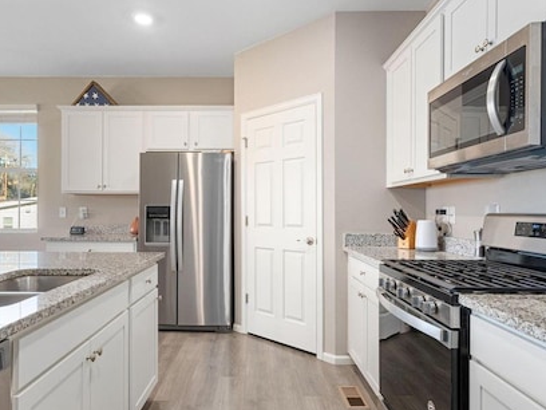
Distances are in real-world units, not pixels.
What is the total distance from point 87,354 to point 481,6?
223 cm

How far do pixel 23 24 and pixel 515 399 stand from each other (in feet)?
14.0

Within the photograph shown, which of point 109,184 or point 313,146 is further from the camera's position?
point 109,184

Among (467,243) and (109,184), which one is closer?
(467,243)

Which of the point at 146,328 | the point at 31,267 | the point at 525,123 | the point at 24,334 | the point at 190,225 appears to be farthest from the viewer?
the point at 190,225

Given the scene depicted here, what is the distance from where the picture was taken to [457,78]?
2061 mm

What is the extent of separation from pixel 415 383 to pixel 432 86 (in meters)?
1.67

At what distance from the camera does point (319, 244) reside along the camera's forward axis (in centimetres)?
330

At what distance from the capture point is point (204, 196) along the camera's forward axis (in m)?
3.98

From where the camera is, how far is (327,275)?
3.26 meters

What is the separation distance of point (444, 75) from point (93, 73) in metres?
3.94

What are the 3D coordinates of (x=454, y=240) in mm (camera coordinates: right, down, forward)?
(1160, 236, 2714)

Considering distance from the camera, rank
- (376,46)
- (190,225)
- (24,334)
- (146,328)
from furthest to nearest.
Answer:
1. (190,225)
2. (376,46)
3. (146,328)
4. (24,334)

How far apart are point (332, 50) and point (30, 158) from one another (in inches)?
149

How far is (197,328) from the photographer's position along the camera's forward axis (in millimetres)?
3947

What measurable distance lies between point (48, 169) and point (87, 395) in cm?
412

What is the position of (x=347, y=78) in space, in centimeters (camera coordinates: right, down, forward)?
(56, -96, 331)

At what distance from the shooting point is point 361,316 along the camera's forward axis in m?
2.67

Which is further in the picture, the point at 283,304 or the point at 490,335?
the point at 283,304

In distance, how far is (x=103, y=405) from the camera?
5.05 feet

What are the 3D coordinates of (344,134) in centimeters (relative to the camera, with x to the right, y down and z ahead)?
(54, -53, 327)

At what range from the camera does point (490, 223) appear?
218 centimetres

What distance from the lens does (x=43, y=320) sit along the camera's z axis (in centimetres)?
111
